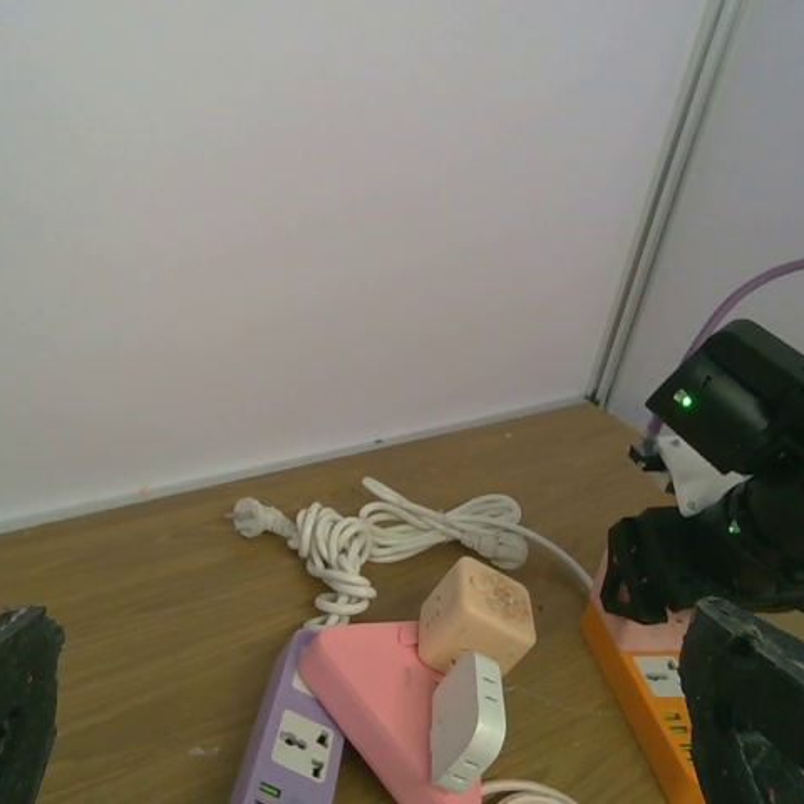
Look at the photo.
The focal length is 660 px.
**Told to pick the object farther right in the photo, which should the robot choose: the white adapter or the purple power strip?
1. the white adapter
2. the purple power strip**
1. the white adapter

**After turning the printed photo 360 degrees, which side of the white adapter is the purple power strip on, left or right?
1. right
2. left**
2. left

